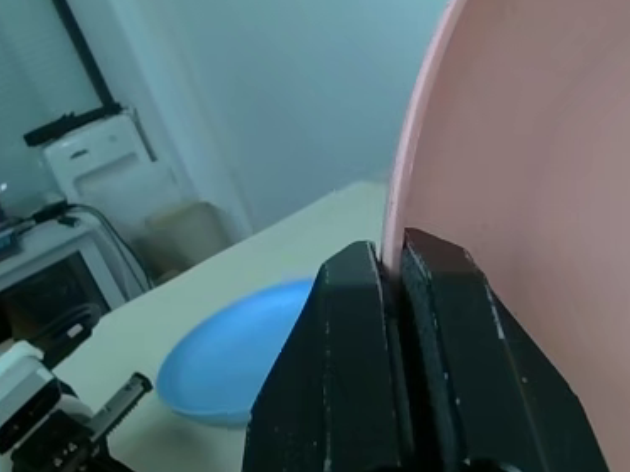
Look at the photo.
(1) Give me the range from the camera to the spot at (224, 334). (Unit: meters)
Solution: The distance from the camera to the spot at (224, 334) is 0.624 m.
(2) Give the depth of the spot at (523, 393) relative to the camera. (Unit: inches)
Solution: The depth of the spot at (523, 393) is 2.6 in.
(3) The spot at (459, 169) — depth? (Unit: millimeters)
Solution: The camera is separated from the spot at (459, 169) by 105 mm.
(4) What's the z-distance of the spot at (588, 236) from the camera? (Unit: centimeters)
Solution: The camera sees the spot at (588, 236) at a depth of 12.1 cm.
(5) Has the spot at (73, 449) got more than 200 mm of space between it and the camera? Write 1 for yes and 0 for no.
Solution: 1
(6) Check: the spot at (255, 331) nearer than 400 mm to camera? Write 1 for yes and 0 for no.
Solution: 0
